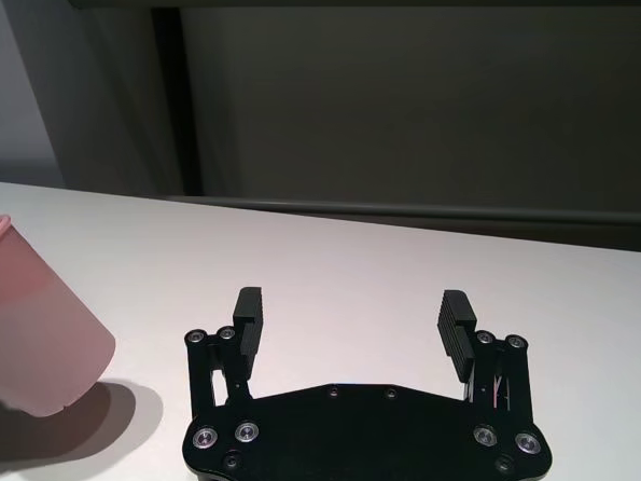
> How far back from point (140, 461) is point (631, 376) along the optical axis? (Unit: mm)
About 48 mm.
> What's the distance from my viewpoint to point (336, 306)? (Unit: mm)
Maybe 344 mm.
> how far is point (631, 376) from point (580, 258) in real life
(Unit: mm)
About 152 mm, straight-line.
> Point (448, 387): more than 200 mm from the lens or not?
yes
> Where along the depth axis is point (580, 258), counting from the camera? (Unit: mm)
Approximately 403 mm.
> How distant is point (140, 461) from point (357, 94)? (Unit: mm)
It's about 780 mm.
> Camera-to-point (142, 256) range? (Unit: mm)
413 mm, roughly.
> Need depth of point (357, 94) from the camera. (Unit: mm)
Approximately 866 mm.
